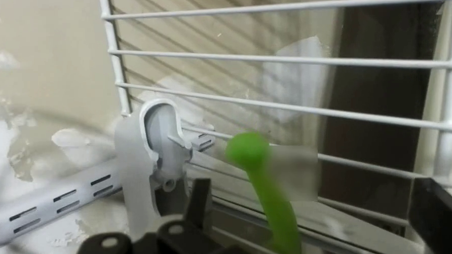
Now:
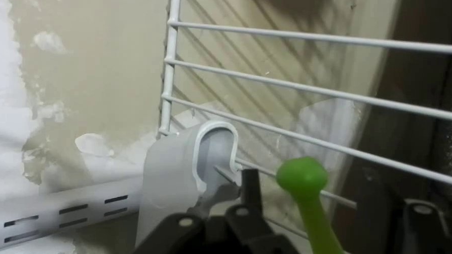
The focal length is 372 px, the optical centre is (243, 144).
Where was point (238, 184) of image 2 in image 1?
[188, 147]
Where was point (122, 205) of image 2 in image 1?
[107, 184]
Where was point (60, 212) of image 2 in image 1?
[54, 200]
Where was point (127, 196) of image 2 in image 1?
[110, 176]
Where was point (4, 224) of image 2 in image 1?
[10, 218]
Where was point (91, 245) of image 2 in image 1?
[93, 221]
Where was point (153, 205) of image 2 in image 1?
[128, 178]
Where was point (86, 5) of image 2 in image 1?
[26, 19]
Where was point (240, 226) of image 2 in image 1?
on the gripper
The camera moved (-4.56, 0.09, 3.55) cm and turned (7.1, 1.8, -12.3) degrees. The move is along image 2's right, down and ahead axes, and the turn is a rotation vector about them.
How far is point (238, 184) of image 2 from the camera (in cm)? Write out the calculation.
Same point in image 1: (188, 147)
Lens distortion: small
Corrected for the turn = (188, 147) rotated by (-7.1, -1.8, 12.3) degrees = (171, 180)
Parallax in x = 171 - 238 = -67 px
Pixels from centre = 171 - 243 = -72 px
Depth = (focal length * move right - pixels from centre * move ahead) / parallax = (372 * (-4.56) - (-72) * 3.55) / (-67) = (-1696.32 - (-255.6)) / (-67) = -1440.72 / (-67) = 21.5 cm
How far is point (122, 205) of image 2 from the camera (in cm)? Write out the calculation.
Same point in image 1: (107, 184)
Lens distortion: small
Corrected for the turn = (107, 184) rotated by (-7.1, -1.8, 12.3) degrees = (81, 200)
Parallax in x = 81 - 122 = -41 px
Pixels from centre = 81 - 243 = -162 px
Depth = (focal length * move right - pixels from centre * move ahead) / parallax = (372 * (-4.56) - (-162) * 3.55) / (-41) = (-1696.32 - (-575.1)) / (-41) = -1121.22 / (-41) = 27.3 cm
